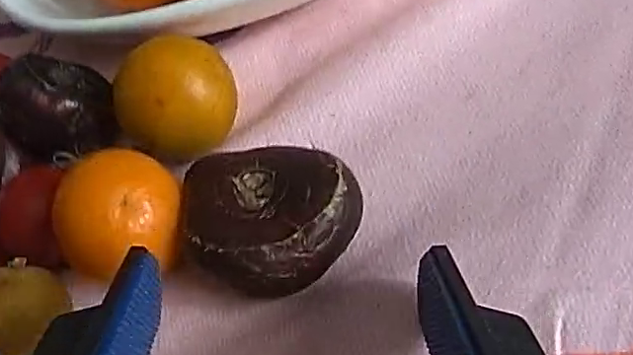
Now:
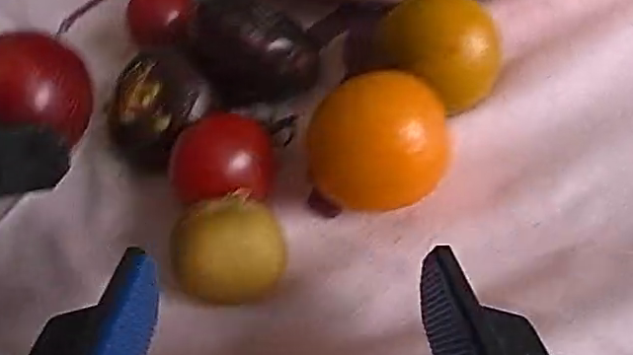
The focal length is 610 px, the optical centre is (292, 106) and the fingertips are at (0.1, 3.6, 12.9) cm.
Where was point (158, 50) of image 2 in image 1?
out of view
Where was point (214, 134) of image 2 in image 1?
[20, 197]
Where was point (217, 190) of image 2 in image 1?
[15, 254]
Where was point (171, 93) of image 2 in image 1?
out of view
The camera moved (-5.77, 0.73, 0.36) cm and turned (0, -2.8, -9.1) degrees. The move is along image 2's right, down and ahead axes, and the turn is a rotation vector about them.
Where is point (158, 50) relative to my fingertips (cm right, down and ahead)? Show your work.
Match in image 1: out of view, so can't triangulate
Depth ≈ 19.4 cm
Right of the camera = (x - centre x) · depth / focal length = (158 - 292) · 19.4 / 610 = -4.3 cm
Down from the camera = (y - centre y) · depth / focal length = (50 - 106) · 19.4 / 610 = -1.8 cm
Offset = (right, down, depth) - fingertips = (-4.3, -1.8, 19.4) - (0.1, 3.6, 12.9) = (-4.4, -5.4, 6.5) cm
If I closed now, would that point be between the fingertips? no
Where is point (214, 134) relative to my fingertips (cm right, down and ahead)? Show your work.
Match in image 1: (20, 197)
Lens distortion: too large to triangulate
Depth ≈ 16.1 cm
Right of the camera = (x - centre x) · depth / focal length = (214 - 292) · 16.1 / 610 = -2.1 cm
Down from the camera = (y - centre y) · depth / focal length = (134 - 106) · 16.1 / 610 = 0.7 cm
Offset = (right, down, depth) - fingertips = (-2.1, 0.7, 16.1) - (0.1, 3.6, 12.9) = (-2.2, -2.9, 3.2) cm
If I closed now, would that point be between the fingertips? no
